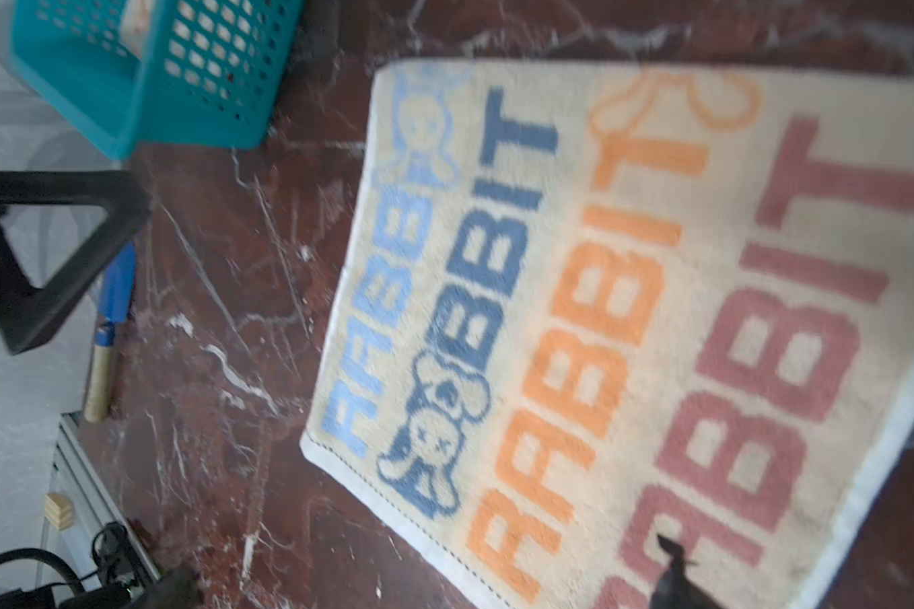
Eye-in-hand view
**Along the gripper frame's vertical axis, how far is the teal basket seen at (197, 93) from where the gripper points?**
Up: 8.3 cm

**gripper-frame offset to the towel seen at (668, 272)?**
Right: 10.4 cm, up: 2.4 cm, forward: 11.1 cm

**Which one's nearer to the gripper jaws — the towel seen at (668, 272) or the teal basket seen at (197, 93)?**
The towel

